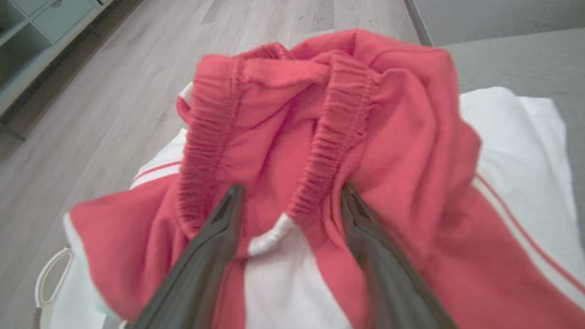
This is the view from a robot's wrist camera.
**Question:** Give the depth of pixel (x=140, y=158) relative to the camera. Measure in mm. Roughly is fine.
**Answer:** approx. 852 millimetres

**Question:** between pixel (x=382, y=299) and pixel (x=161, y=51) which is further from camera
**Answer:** pixel (x=161, y=51)

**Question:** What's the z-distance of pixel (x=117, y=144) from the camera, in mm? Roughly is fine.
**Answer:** approx. 934 millimetres

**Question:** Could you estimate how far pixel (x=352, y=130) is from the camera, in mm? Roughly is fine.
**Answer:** approx. 96 millimetres

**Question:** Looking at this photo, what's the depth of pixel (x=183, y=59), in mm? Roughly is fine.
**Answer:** approx. 1195 millimetres

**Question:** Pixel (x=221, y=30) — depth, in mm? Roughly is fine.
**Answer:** approx. 1268 millimetres

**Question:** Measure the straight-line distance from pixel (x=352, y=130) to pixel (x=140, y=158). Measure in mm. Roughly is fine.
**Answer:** approx. 954 millimetres

